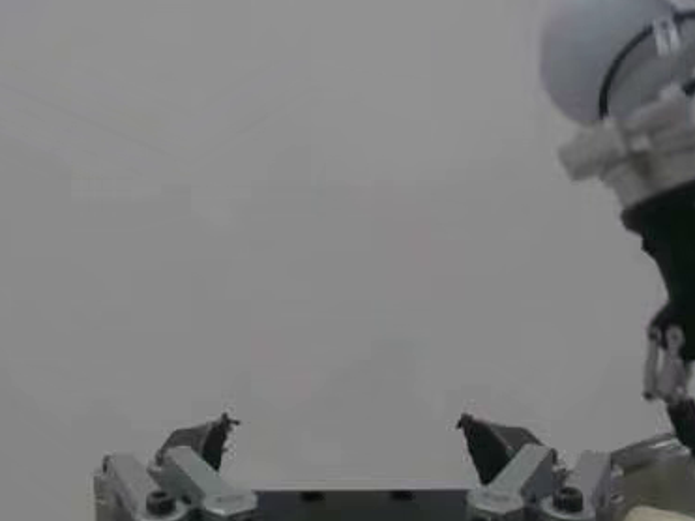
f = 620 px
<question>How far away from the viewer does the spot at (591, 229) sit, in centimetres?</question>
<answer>77.1 cm</answer>
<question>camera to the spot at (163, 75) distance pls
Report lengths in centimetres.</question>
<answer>70.6 cm</answer>
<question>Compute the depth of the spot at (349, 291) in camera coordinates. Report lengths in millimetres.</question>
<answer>690 mm</answer>
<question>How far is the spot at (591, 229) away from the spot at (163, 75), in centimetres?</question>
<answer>54.2 cm</answer>
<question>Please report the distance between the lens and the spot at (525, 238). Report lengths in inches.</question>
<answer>29.5 in</answer>
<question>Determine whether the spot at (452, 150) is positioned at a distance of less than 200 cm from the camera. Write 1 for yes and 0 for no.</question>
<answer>1</answer>
